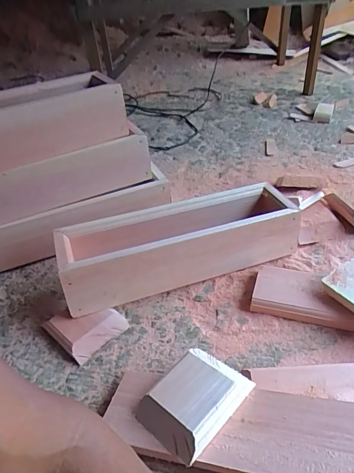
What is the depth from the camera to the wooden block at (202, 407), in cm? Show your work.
Edge pixels: (223, 362), (159, 442)
Real size across the line of sight ≈ 14.0 cm
Apparent size = √((223 − 159)² + (442 − 362)²) = 102 px
Focal length ≈ 370 px
Distance = focal length × real size / apparent size = 370 × 14.0 / 102 = 50.8 cm
